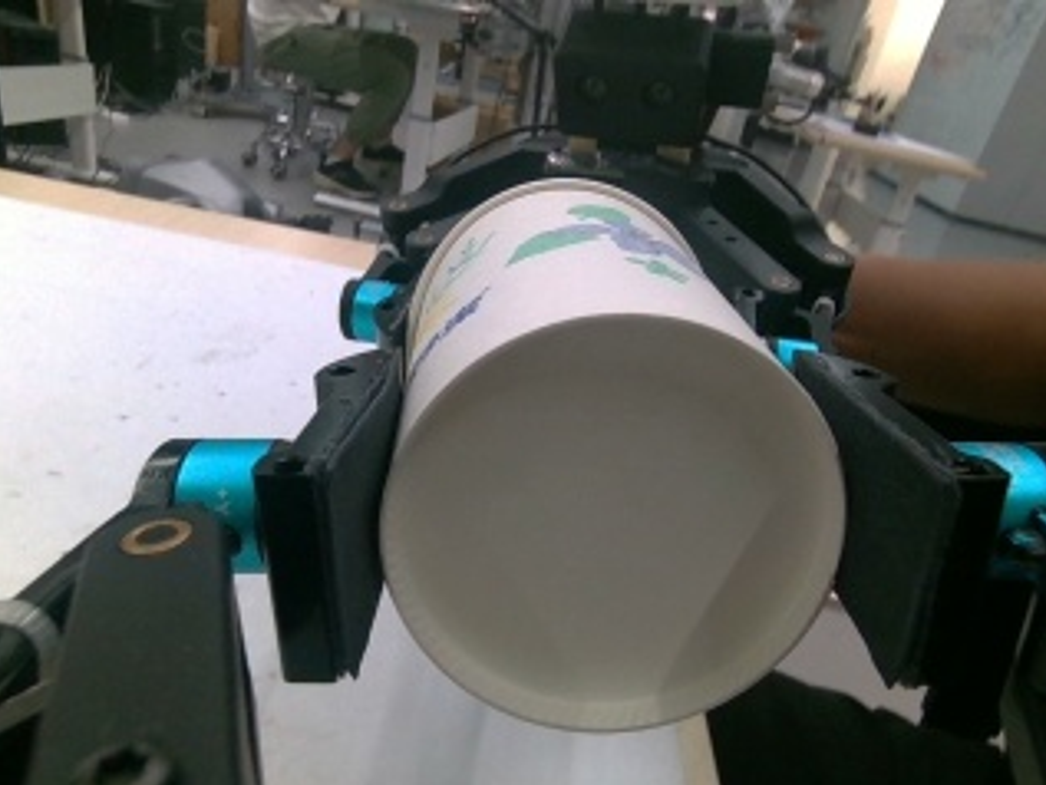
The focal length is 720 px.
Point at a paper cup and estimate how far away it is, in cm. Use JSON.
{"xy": [612, 509], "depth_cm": 8.1}
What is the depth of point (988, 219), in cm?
404.9
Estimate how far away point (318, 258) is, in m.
0.526
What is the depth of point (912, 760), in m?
0.339
